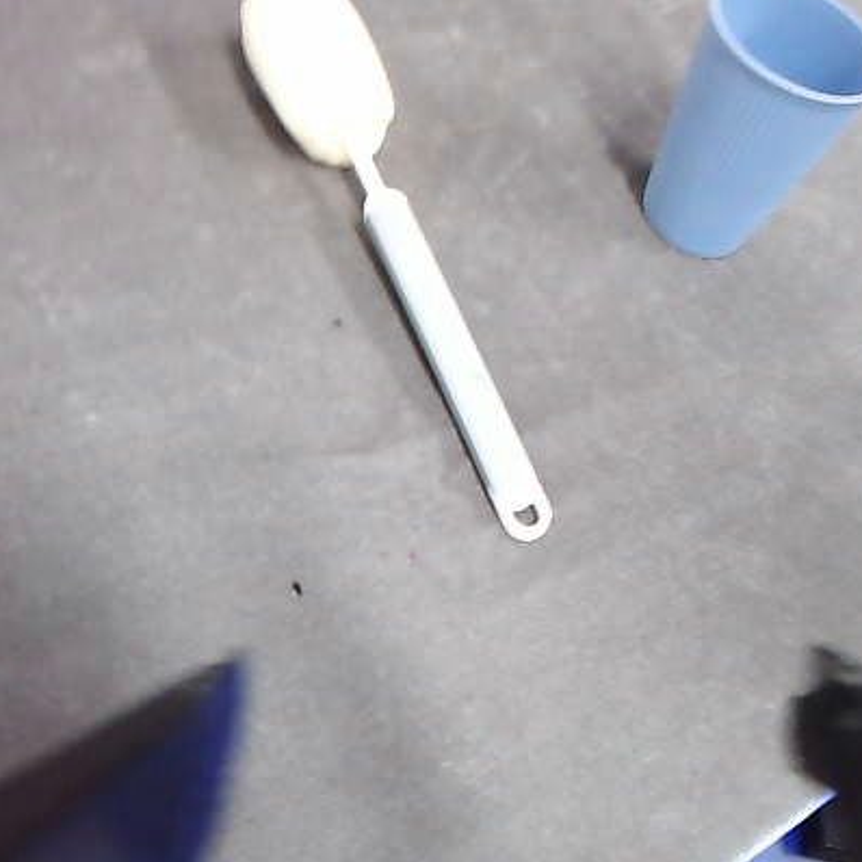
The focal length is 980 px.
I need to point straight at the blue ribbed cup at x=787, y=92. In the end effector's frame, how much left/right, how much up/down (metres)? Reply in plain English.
The sideways and vertical offset from the gripper's axis to the blue ribbed cup at x=787, y=92 is 0.103 metres right and 0.080 metres up.

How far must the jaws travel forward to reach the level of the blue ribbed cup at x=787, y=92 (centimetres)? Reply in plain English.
In the gripper's forward direction, the gap from the tips to the blue ribbed cup at x=787, y=92 measures 32.3 centimetres.

